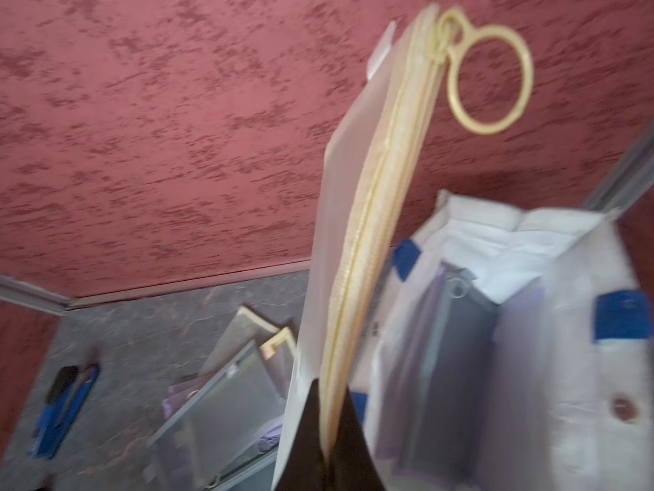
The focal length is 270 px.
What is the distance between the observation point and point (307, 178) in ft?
1.26

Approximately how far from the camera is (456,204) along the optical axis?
11.43 inches

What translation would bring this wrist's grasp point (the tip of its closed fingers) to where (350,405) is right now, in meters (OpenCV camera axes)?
(0.008, -0.006, -0.015)

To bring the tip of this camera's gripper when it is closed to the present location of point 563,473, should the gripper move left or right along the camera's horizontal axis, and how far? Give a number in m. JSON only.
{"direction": "right", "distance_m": 0.189}

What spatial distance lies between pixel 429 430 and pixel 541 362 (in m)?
0.14

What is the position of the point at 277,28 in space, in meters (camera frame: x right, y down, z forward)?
(-0.042, -0.172, 0.229)

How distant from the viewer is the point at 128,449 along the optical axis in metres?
0.49

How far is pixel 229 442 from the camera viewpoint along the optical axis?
0.43 m

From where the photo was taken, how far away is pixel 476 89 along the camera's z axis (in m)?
0.29

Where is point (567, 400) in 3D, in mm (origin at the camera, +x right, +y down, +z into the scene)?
(206, 124, 241)

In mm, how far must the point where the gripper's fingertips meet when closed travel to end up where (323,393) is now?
20

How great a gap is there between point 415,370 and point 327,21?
35.8 centimetres

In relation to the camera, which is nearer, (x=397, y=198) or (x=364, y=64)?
(x=397, y=198)

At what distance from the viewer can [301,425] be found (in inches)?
2.90

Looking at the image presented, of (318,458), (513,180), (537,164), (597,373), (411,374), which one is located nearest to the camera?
(318,458)

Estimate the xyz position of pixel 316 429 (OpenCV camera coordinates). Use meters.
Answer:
(-0.003, 0.045, 0.072)

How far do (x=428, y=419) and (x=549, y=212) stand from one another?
24.9 cm

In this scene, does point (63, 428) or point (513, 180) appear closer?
point (513, 180)

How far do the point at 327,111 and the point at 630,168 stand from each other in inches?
16.67

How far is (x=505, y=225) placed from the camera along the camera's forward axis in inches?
11.22

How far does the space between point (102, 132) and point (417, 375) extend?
0.46m

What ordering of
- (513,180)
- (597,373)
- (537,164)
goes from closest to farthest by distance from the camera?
1. (597,373)
2. (537,164)
3. (513,180)

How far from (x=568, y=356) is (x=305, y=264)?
0.42m

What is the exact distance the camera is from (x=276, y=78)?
26.4 cm

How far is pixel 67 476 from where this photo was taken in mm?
498

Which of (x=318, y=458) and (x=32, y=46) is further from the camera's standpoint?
(x=32, y=46)

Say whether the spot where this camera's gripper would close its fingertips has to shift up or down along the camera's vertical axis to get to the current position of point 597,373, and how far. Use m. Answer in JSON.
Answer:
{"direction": "down", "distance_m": 0.046}
